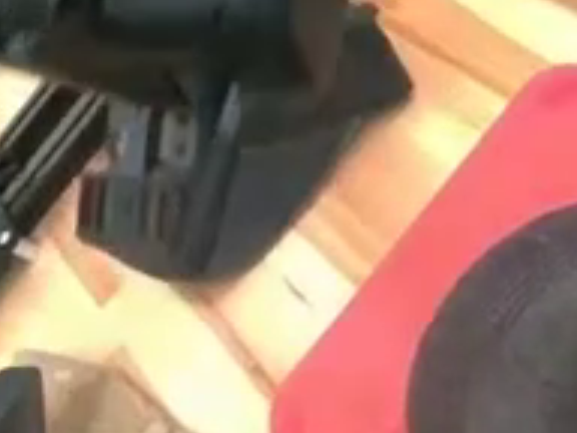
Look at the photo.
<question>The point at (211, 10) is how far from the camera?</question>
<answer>28.0 cm</answer>
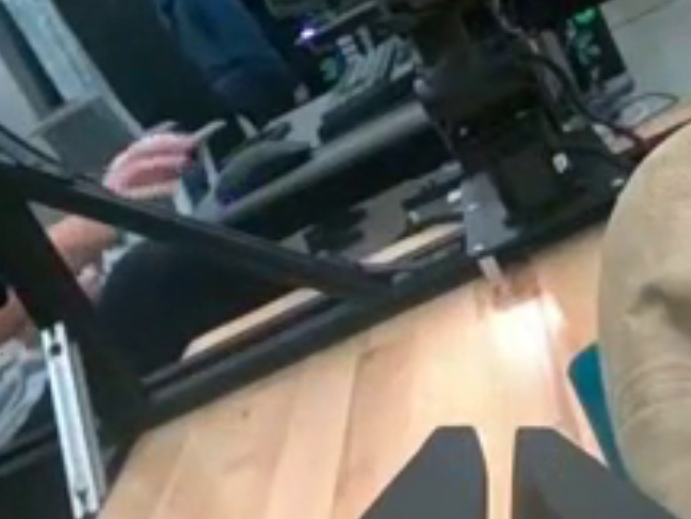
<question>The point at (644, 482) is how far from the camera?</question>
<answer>29.1 cm</answer>
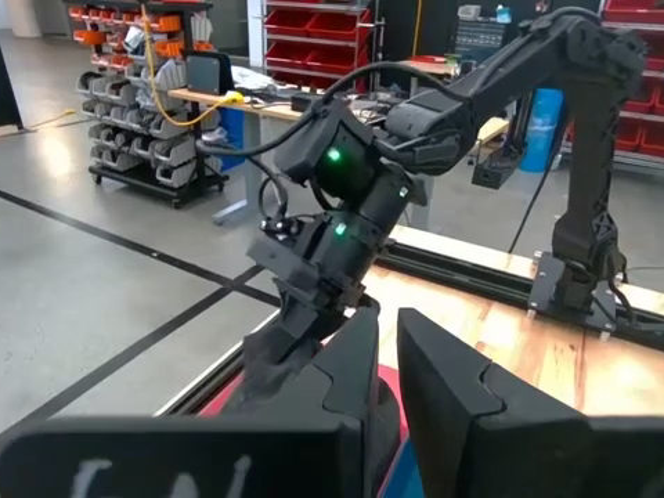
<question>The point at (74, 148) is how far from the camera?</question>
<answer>429.9 cm</answer>
